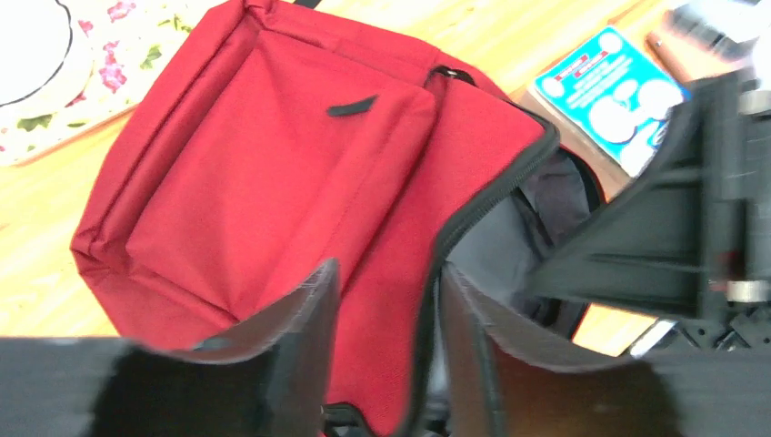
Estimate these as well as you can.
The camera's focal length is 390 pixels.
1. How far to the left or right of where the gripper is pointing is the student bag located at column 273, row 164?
Close to 10.8 cm to the left.
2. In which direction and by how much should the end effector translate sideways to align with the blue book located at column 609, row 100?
Close to 21.6 cm to the right.
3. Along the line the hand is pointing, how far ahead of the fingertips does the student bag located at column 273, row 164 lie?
The student bag located at column 273, row 164: 18.6 cm.
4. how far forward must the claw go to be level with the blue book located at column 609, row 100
Approx. 25.9 cm.
